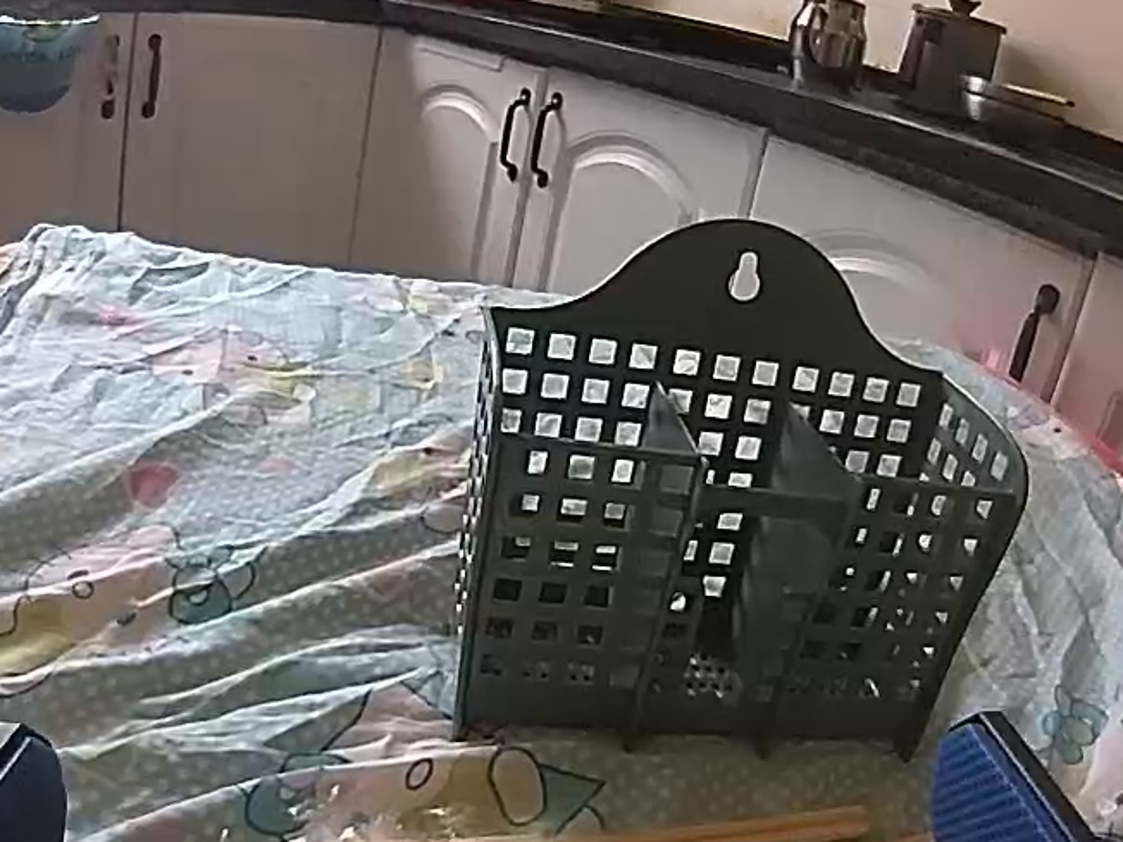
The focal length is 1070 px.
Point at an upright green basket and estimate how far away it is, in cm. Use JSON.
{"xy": [725, 529], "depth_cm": 33.0}
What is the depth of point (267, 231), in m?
1.685
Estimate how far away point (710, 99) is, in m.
1.086
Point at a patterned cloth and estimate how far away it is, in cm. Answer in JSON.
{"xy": [71, 563], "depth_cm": 38.4}
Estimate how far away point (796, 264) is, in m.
0.353
